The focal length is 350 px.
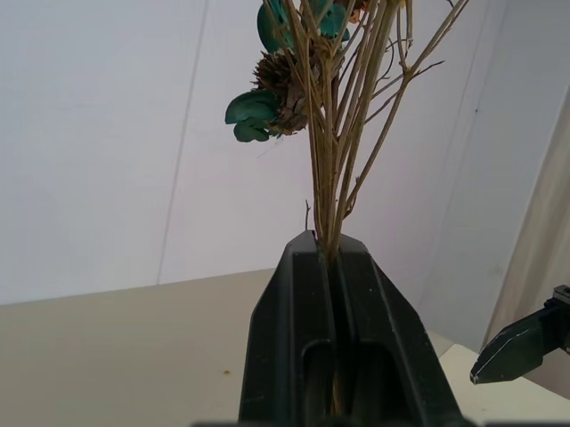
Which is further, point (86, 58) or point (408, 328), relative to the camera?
point (86, 58)

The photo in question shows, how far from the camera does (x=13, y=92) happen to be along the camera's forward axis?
0.401 m

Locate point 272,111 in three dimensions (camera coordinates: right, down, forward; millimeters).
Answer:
(-4, -32, 106)

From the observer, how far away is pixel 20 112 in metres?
0.410

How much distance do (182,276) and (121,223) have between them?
0.512ft

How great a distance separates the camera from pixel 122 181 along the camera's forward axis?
514 mm

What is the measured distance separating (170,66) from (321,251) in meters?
0.524

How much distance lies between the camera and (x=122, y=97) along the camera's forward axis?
483 mm

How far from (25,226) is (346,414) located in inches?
20.14

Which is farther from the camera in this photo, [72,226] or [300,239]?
[72,226]

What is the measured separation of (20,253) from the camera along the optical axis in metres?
0.447

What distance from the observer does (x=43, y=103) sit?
0.423 meters

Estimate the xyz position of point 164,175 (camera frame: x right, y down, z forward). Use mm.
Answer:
(-193, -64, 558)

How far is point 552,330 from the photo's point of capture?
0.211m

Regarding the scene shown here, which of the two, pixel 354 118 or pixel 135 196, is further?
pixel 135 196

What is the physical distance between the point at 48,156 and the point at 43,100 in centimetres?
6.8

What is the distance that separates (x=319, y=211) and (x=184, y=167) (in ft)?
1.746

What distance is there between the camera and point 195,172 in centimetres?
59.5

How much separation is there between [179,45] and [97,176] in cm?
22.6

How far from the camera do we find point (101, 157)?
1.594 ft

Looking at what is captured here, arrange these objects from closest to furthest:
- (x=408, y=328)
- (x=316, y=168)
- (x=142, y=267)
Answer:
(x=408, y=328) < (x=316, y=168) < (x=142, y=267)

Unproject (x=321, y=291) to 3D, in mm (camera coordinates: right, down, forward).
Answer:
(7, 15, 68)

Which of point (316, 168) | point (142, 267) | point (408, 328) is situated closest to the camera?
point (408, 328)
